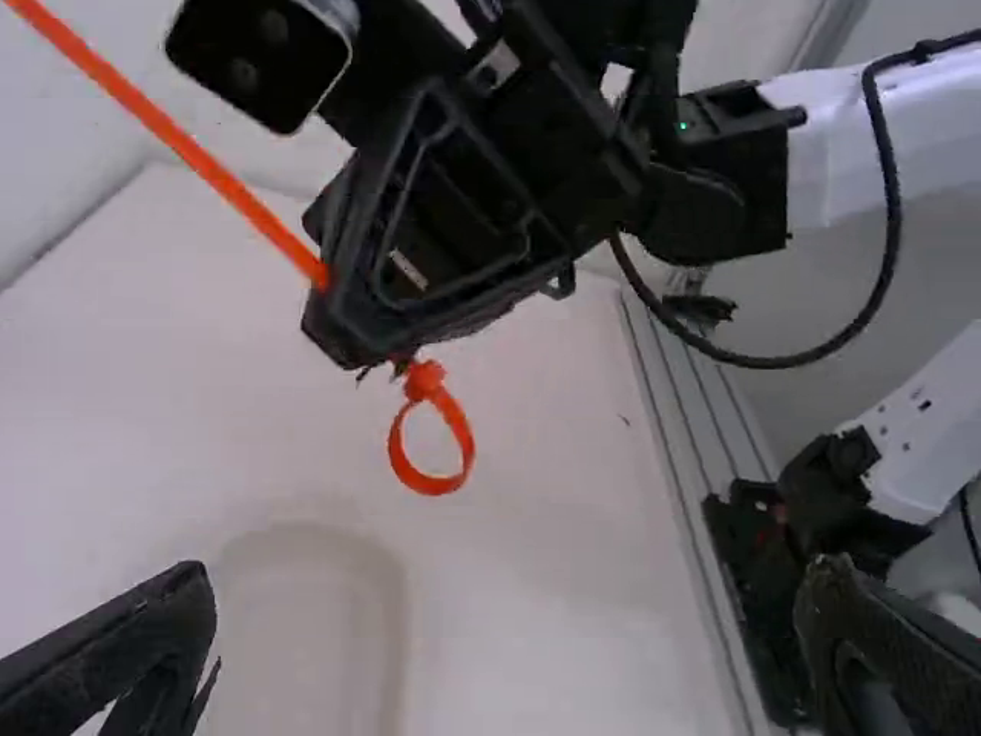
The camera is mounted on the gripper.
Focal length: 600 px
hand move to the thin red strap near [423, 379]: 2cm left; 1cm up; 6cm forward
